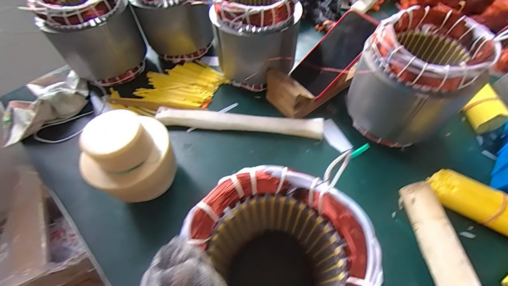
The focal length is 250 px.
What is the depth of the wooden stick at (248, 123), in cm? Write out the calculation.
Opposite edges: (154, 118), (323, 129)
Actual size ≈ 31.0 cm
Apparent size = sqrt((323 - 154)^2 + (129 - 118)^2) = 169 px
Depth = focal length * actual size / apparent size = 250 * 31.0 / 169 = 45.9 cm
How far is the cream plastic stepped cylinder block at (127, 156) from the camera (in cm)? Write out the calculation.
Opposite edges: (78, 159), (176, 159)
Actual size ≈ 13.2 cm
Apparent size = 176 - 78 = 98 px
Depth = focal length * actual size / apparent size = 250 * 13.2 / 98 = 33.7 cm
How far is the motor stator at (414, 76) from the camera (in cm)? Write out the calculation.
Opposite edges: (469, 17), (356, 130)
Actual size ≈ 24.6 cm
Apparent size = sqrt((469 - 356)^2 + (130 - 17)^2) = 160 px
Depth = focal length * actual size / apparent size = 250 * 24.6 / 160 = 38.4 cm
